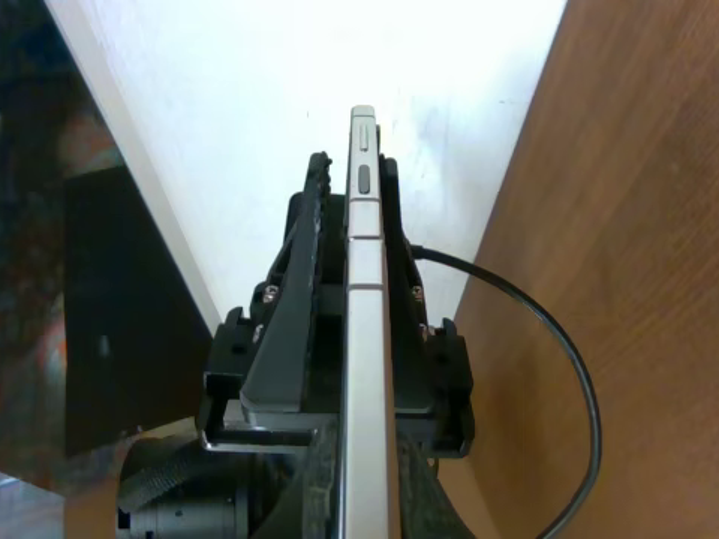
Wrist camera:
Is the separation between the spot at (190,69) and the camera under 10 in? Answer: No.
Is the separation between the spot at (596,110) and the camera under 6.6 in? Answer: No.
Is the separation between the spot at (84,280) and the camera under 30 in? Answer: No.
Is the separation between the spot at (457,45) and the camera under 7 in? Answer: No.
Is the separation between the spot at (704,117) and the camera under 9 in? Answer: No.
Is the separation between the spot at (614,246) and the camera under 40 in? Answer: Yes.
